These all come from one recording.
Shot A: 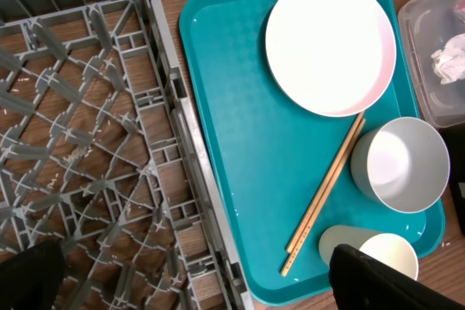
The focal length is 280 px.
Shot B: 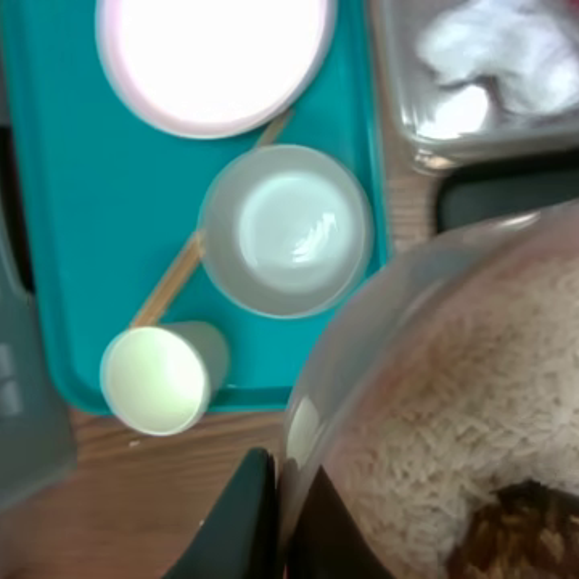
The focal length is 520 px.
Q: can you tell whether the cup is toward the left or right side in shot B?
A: left
